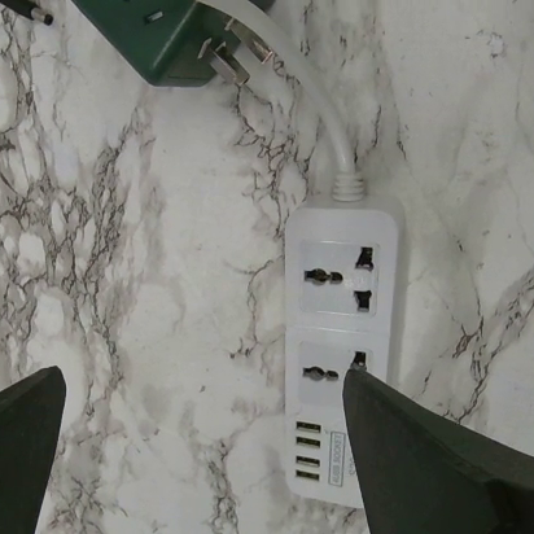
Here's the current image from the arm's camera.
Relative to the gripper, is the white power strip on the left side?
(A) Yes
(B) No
(B) No
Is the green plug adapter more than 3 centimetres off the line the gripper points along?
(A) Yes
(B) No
(A) Yes
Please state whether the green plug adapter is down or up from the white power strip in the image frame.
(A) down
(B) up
(B) up
